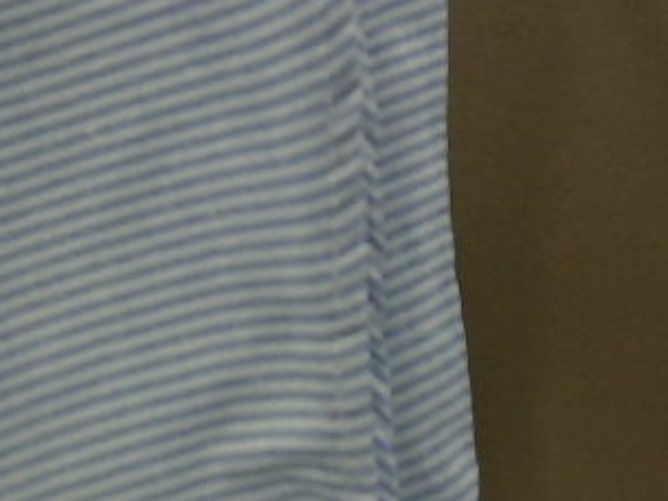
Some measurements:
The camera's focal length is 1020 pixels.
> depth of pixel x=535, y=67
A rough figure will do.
0.15 m.
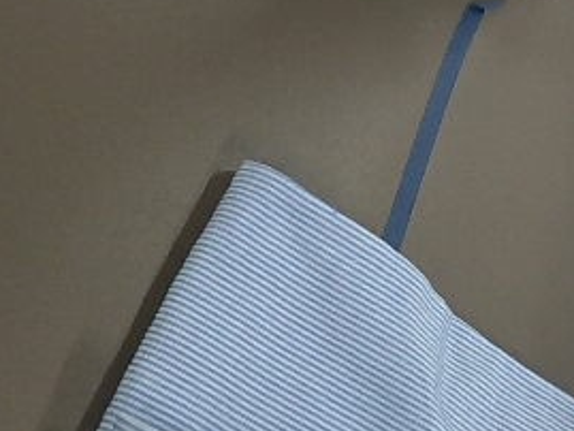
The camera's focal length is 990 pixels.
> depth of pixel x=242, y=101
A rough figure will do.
0.38 m.
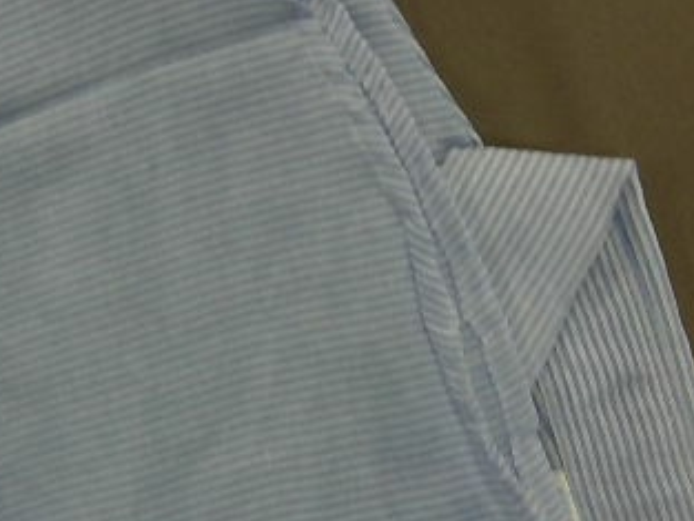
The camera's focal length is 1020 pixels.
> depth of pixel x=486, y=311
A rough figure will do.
0.25 m.
